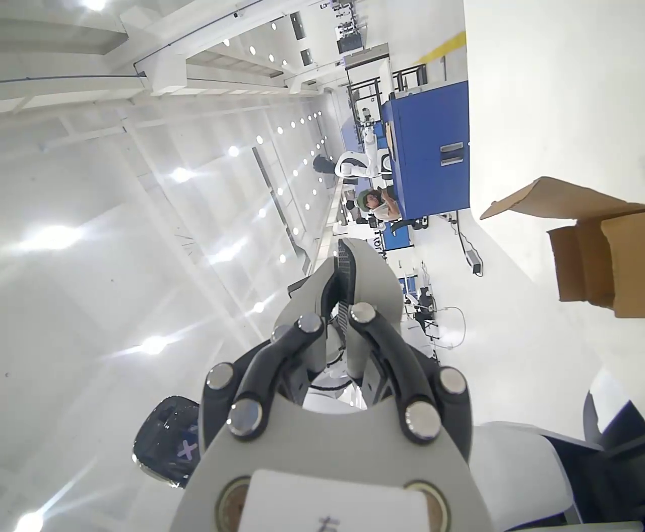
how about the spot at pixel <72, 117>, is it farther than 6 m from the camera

No

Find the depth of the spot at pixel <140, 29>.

In camera coordinates, the spot at pixel <140, 29> has a depth of 2.86 m.

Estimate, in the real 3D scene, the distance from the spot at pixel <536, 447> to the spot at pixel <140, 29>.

The direct distance between the spot at pixel <536, 447> and the spot at pixel <140, 29> works out to 5.01 m.

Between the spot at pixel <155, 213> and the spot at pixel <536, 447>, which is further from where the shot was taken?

Of the two, the spot at pixel <536, 447> and the spot at pixel <155, 213>, the farther is the spot at pixel <155, 213>.

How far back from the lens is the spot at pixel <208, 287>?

Along the camera's viewing axis, the spot at pixel <208, 287> is 4.11 m out.

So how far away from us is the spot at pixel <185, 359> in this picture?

From where the picture was taken, the spot at pixel <185, 359> is about 3.61 m away.

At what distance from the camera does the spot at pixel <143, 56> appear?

The spot at pixel <143, 56> sits 3.04 m from the camera.

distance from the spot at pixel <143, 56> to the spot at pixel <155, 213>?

A straight line from the spot at pixel <143, 56> to the spot at pixel <155, 213> would be 2.15 m long.

